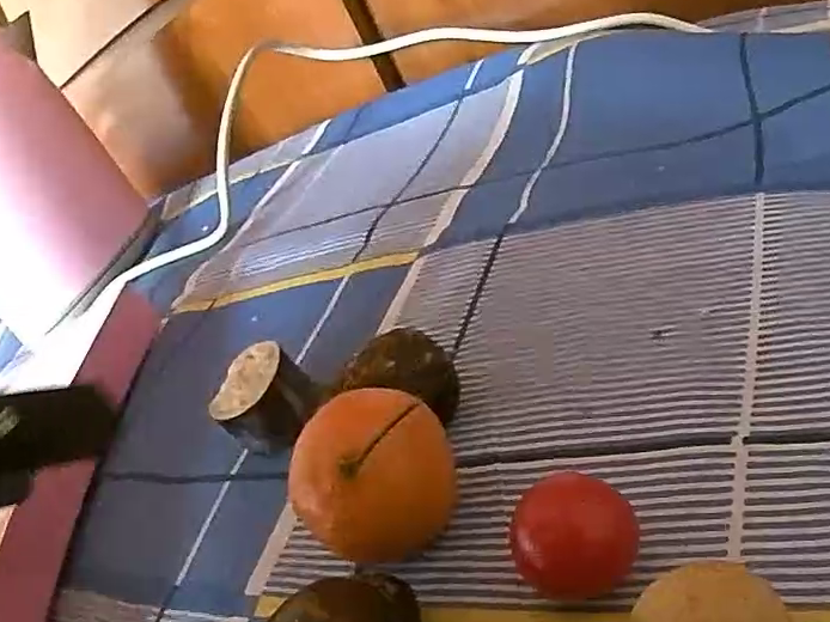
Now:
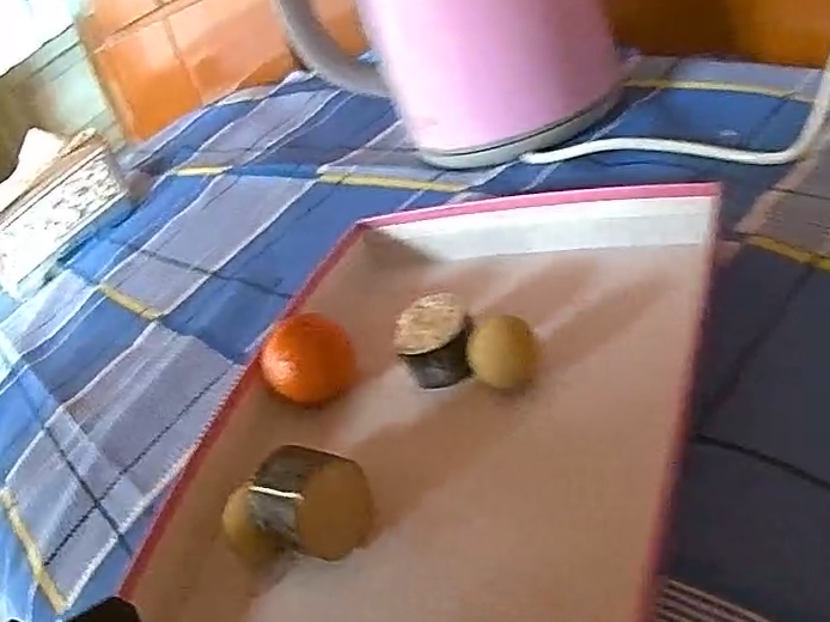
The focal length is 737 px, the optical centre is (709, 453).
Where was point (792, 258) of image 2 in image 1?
[198, 310]
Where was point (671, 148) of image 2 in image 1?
[160, 262]
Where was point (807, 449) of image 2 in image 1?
[157, 455]
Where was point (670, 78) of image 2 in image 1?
[190, 200]
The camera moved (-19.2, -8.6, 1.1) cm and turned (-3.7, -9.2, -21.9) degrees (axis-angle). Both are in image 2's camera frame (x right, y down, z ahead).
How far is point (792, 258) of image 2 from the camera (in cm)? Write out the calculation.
Match in image 1: (198, 310)
Lens distortion: too large to triangulate
Estimated depth ≈ 31.0 cm
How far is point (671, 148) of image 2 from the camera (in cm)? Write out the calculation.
Match in image 1: (160, 262)
Lens distortion: too large to triangulate
Estimated depth ≈ 37.9 cm
